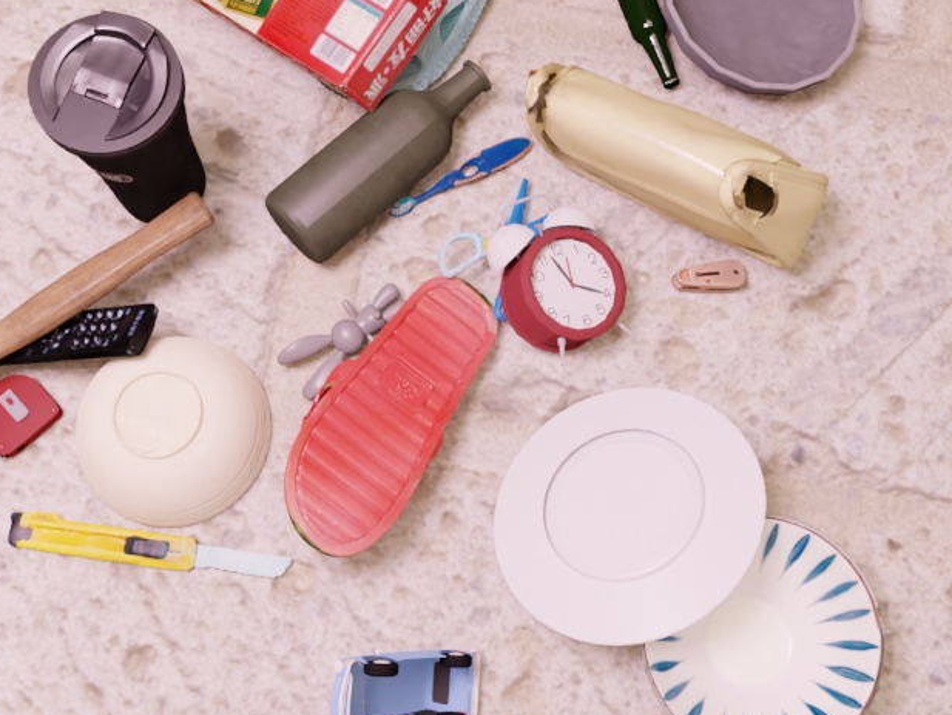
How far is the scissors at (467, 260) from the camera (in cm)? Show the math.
Edges: (526, 177), (448, 276)
Physical span across the view ≈ 10.3 cm
Apparent span = √((526 - 448)² + (276 - 177)²) = 126 px
Focal length ≈ 1420 px
Depth = focal length × physical span / apparent span = 1420 × 10.3 / 126 = 116.1 cm
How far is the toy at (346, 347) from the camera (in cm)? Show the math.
Edges: (400, 290), (302, 392)
Physical span across the view ≈ 11.3 cm
Apparent span = √((400 - 302)² + (392 - 290)²) = 141 px
Depth = focal length × physical span / apparent span = 1420 × 11.3 / 141 = 113.8 cm
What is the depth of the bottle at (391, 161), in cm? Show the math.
Edges: (284, 235), (483, 71)
Physical span across the view ≈ 20.9 cm
Apparent span = √((483 - 284)² + (235 - 71)²) = 258 px
Depth = focal length × physical span / apparent span = 1420 × 20.9 / 258 = 115.0 cm
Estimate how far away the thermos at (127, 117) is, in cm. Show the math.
Edges: (72, 21), (170, 207)
Physical span across the view ≈ 15.9 cm
Apparent span = √((170 - 72)² + (207 - 21)²) = 210 px
Depth = focal length × physical span / apparent span = 1420 × 15.9 / 210 = 107.5 cm
